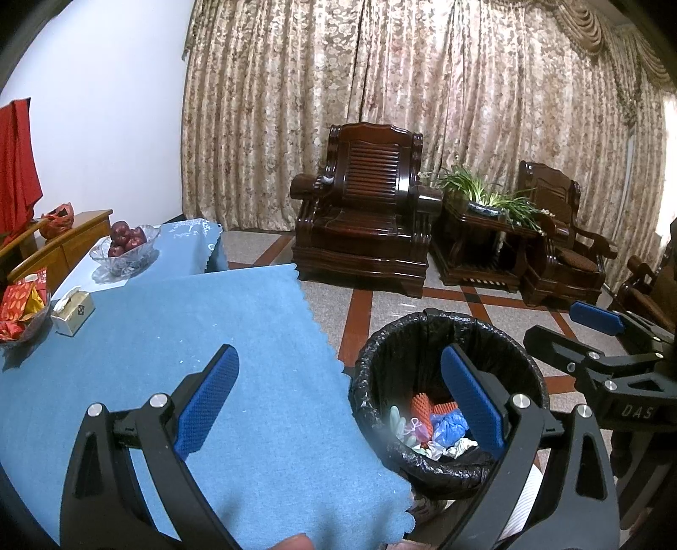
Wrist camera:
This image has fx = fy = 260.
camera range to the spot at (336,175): 6 ft
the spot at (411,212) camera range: 5 ft
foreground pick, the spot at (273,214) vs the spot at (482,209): the spot at (482,209)
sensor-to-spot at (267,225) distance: 8 ft
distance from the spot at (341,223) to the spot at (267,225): 4 ft
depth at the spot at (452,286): 5 ft
